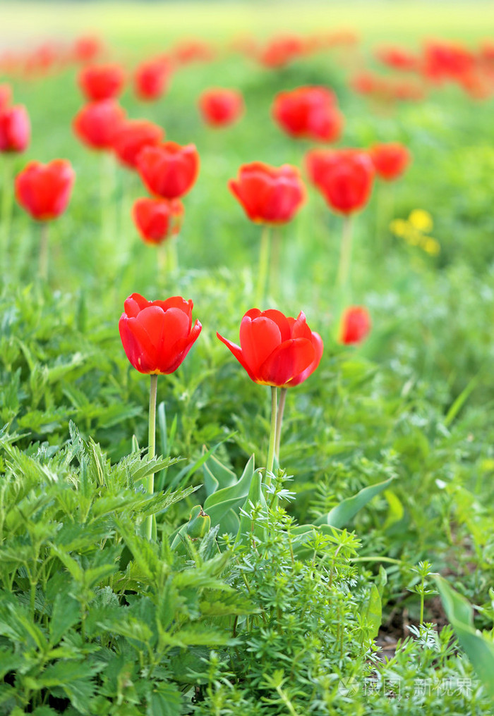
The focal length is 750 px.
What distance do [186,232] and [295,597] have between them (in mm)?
3307

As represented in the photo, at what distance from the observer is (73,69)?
47.6 ft

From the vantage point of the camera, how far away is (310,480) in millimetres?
2186

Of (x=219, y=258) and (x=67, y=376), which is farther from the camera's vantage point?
(x=219, y=258)

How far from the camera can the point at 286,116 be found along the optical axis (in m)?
4.00

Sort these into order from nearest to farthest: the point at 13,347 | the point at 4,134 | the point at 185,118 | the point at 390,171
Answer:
the point at 13,347, the point at 4,134, the point at 390,171, the point at 185,118

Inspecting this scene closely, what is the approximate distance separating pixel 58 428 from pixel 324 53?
1075 cm

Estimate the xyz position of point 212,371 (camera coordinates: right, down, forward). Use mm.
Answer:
(-99, 38, 2160)

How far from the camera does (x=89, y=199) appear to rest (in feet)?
17.0

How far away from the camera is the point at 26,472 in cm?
143

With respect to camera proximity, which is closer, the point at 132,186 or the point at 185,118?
the point at 132,186

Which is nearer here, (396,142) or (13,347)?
(13,347)

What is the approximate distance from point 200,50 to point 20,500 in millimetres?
10136

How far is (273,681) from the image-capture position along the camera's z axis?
50.5 inches

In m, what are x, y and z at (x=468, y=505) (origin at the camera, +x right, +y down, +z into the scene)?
(0.65, 0.43, 2.19)

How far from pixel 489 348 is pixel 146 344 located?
231 cm

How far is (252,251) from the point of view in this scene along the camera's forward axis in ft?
16.2

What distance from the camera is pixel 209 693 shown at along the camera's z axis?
50.5 inches

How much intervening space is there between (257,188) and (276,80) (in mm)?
9060

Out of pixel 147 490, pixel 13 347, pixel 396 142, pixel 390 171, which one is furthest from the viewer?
pixel 396 142

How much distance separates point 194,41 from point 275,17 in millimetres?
11471

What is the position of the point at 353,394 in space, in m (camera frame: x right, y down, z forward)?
(0.36, 0.13, 2.56)

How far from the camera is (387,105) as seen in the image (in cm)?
834
